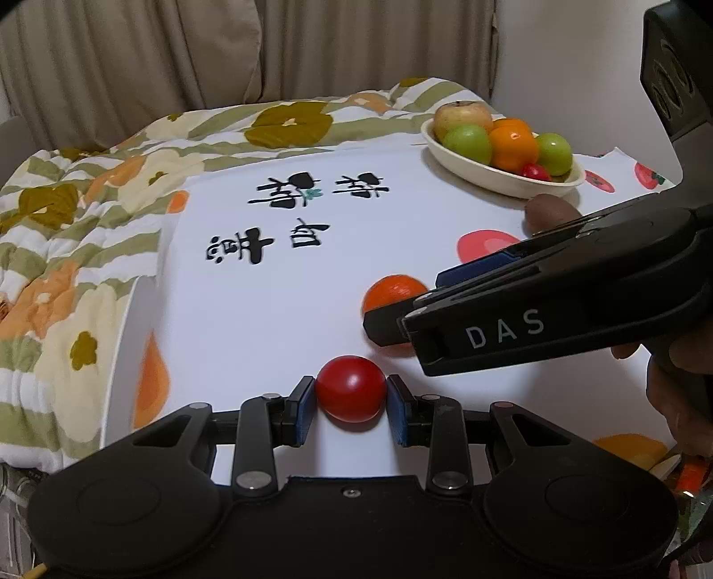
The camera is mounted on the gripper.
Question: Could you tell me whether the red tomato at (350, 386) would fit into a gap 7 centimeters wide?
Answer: yes

